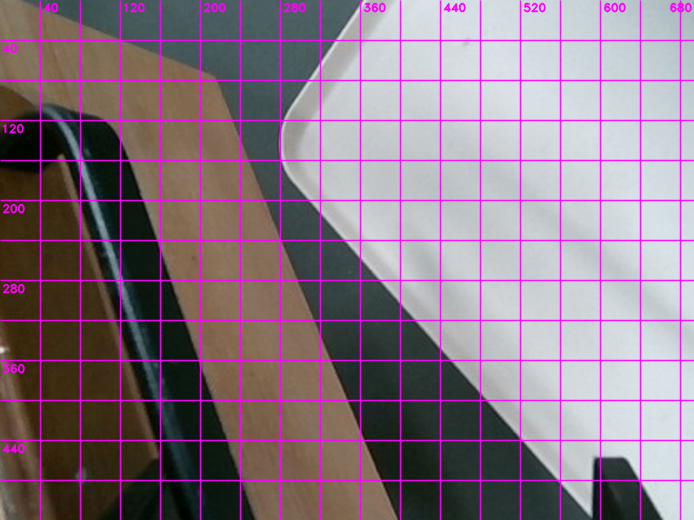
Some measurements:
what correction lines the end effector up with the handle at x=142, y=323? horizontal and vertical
Left by 1.8 inches, up by 1.5 inches.

